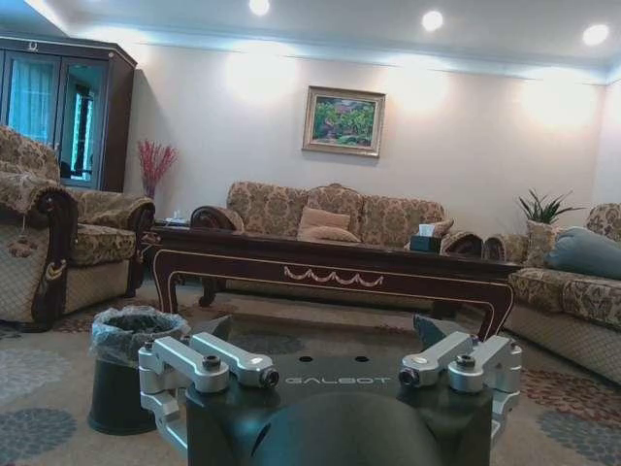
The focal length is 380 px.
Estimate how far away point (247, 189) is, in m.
3.60
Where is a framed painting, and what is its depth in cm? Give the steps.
Position in the image: (343, 118)
Edge pixels: (305, 117), (382, 125)
Apparent size = √((382 - 305)² + (125 - 117)²) = 77 px
Real size ≈ 78.7 cm
Depth = focal length · real size / apparent size = 380 · 78.7 / 77 = 388.4 cm
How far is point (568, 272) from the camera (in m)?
2.21
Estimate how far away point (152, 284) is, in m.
2.91
